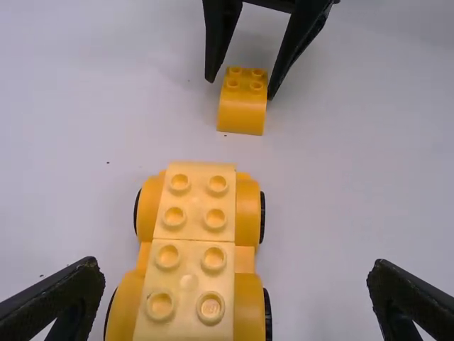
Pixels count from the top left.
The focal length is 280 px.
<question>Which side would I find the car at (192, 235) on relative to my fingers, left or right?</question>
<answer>Left</answer>
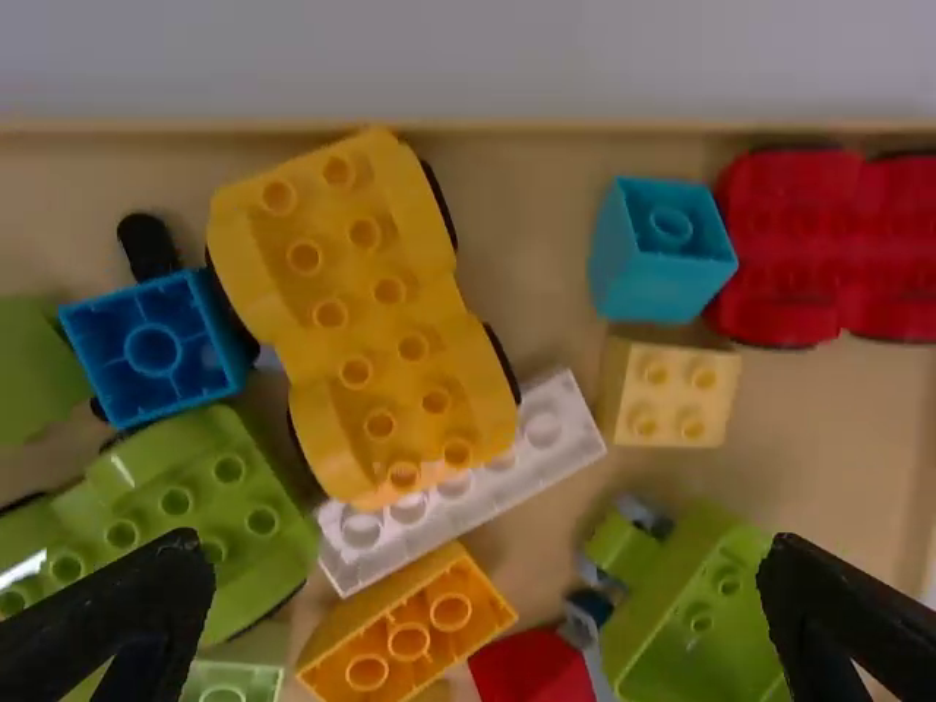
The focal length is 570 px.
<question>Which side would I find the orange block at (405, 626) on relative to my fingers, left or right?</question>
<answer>Left</answer>
